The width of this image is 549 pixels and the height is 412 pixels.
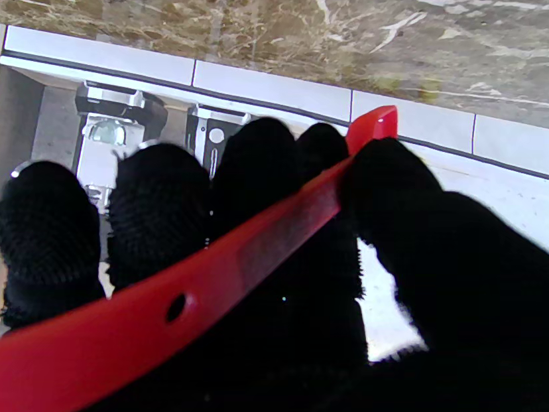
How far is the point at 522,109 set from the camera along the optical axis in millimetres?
437

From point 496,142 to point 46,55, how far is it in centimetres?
70.6

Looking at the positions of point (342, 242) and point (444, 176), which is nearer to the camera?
point (342, 242)

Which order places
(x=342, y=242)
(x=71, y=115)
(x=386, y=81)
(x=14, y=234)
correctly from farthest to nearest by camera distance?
1. (x=71, y=115)
2. (x=386, y=81)
3. (x=342, y=242)
4. (x=14, y=234)

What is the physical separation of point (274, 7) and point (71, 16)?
0.193 meters

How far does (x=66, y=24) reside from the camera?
323 mm

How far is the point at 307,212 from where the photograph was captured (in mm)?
90

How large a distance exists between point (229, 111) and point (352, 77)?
0.572 ft

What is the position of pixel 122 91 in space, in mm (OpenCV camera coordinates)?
(-201, -152, 454)

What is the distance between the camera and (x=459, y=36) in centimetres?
28.0

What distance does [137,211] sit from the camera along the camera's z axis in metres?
0.069

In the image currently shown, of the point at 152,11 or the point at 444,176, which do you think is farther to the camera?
the point at 444,176

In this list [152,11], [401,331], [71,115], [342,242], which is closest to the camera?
[342,242]

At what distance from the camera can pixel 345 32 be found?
0.290 metres

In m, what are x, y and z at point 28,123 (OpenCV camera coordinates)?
(-0.323, -0.108, 0.437)

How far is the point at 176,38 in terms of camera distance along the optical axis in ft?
1.092

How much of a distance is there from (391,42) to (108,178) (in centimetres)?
35.8

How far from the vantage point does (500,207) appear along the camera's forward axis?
2.148ft

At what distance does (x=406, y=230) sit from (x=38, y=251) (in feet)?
0.239

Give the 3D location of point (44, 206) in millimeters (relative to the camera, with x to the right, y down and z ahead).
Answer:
(-46, 0, 67)

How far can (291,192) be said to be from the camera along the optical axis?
0.286 ft

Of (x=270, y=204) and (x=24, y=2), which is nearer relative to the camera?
(x=270, y=204)

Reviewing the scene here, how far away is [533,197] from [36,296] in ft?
2.570
